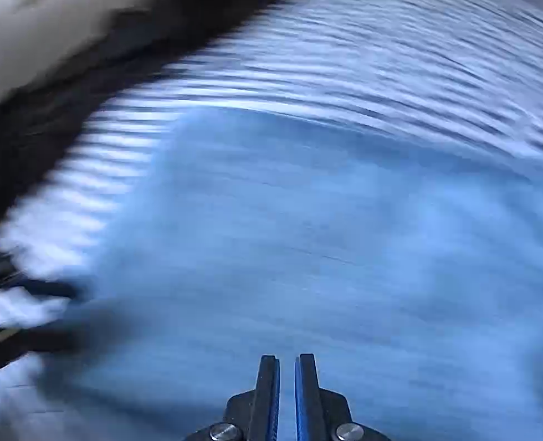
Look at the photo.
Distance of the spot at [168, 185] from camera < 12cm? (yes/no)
no

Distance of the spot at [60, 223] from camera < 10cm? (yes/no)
no

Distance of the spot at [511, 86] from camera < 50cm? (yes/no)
yes

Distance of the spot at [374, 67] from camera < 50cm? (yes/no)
yes

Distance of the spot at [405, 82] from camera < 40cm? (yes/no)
yes

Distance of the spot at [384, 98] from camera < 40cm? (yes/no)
yes

